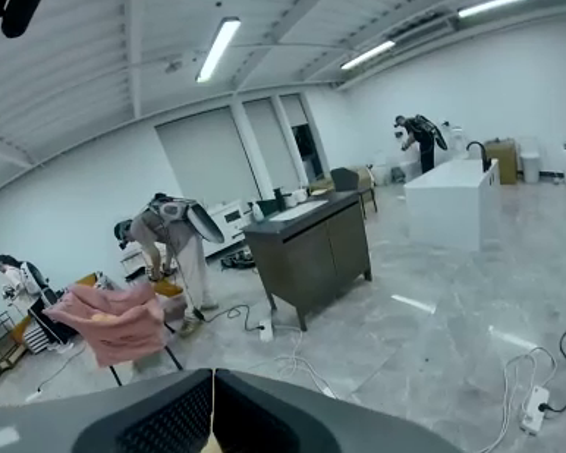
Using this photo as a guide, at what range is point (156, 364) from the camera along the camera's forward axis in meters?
1.387

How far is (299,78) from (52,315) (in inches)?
232.87

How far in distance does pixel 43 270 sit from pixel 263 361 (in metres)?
3.993

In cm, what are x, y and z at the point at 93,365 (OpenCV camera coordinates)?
(-187.0, 139.5, 140.7)

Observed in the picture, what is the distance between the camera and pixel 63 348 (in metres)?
1.754

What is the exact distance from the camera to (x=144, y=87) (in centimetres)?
267.2

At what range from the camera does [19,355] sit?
5.082 feet

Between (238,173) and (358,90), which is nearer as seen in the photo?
(238,173)

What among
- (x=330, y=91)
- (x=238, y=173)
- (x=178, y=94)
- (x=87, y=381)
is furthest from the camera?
(x=330, y=91)

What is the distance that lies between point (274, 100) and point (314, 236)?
445.1 cm

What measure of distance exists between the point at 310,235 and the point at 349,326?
68.1 centimetres

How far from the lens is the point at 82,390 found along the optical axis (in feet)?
3.509

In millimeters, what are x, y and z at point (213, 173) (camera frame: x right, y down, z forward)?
(-1295, -1054, 4157)

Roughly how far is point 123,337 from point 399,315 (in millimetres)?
1888

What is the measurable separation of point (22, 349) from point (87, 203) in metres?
2.879

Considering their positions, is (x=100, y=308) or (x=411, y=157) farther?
(x=411, y=157)

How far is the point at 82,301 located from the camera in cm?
122.4

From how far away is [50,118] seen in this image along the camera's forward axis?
1.821 meters

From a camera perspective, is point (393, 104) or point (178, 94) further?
point (393, 104)

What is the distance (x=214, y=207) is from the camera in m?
3.851

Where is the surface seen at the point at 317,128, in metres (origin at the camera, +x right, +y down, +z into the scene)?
(0.881, -2.337, 5.396)

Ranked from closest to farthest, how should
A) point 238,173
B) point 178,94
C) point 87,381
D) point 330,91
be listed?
1. point 87,381
2. point 178,94
3. point 238,173
4. point 330,91

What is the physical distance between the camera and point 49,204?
239.2 cm
